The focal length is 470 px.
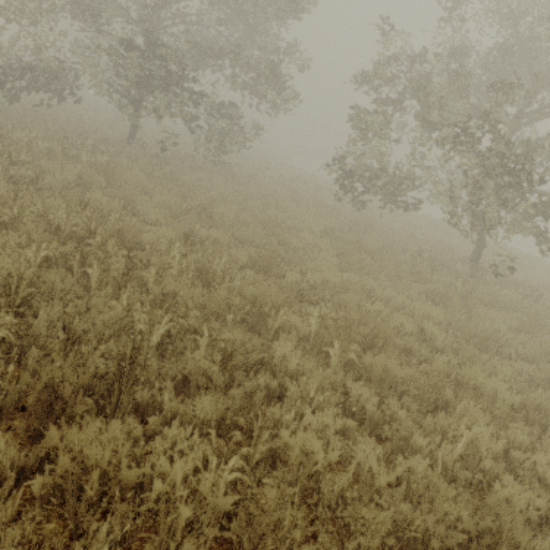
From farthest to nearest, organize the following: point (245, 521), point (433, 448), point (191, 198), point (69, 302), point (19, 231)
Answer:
point (191, 198) → point (19, 231) → point (69, 302) → point (433, 448) → point (245, 521)

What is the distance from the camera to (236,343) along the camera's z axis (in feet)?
16.7

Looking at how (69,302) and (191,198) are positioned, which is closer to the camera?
(69,302)

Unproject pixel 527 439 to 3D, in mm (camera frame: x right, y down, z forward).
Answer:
(3042, 1938, 5615)

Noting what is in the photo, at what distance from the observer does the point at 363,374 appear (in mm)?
6070

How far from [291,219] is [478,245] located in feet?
20.7

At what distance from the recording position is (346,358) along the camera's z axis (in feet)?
18.8

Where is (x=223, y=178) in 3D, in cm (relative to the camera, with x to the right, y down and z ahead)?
(-187, -378, 1804)

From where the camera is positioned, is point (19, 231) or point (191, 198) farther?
point (191, 198)

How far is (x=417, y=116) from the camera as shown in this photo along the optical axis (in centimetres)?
1423

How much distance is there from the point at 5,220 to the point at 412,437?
20.1 ft

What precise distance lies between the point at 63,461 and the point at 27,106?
22.6m

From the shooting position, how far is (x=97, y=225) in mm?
7454

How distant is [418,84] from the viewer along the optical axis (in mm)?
13619

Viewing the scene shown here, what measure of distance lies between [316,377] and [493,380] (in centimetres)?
266

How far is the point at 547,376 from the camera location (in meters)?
7.59

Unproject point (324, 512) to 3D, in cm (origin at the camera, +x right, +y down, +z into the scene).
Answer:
(43, 180, 398)

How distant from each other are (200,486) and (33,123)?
1561 centimetres

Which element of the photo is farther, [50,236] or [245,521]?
[50,236]

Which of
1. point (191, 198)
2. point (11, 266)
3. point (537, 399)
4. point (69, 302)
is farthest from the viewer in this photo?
point (191, 198)

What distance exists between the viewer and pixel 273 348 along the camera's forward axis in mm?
5585

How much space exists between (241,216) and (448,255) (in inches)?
324

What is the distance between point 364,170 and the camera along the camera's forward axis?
51.2 ft
